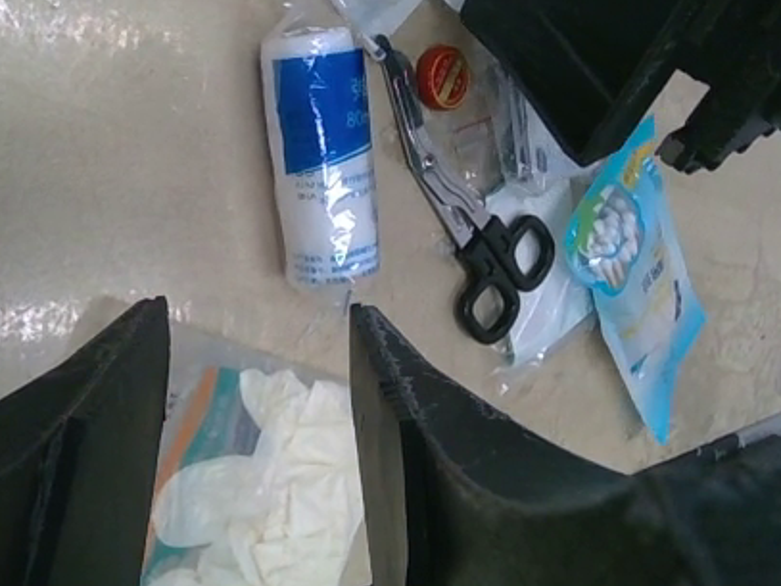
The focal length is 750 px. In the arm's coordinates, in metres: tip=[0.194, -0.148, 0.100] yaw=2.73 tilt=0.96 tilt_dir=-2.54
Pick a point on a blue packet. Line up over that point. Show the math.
Blue packet: at (620, 246)
Spot straight below the gripper: (84, 256)
Error right in the image: about 0.268 m
Error up in the image: about -0.018 m
Image right, in the arm's axes = (cos(yaw), sin(yaw)) = (cos(2.73), sin(2.73)) = (-0.916, 0.400)
Image up, in the arm's axes = (-sin(yaw), cos(yaw)) = (-0.400, -0.916)
Move = error right * image right + error up * image up = 0.268 * (-0.916, 0.400) + (-0.018) * (-0.400, -0.916) = (-0.238, 0.124) m
Target = tip + move = (0.194, -0.148) + (-0.238, 0.124) = (-0.044, -0.024) m
Distance to move = sqrt((-0.238)^2 + 0.124^2) = 0.268 m
Lined up already (within 0.02 m)? 0.268 >= 0.02, so no
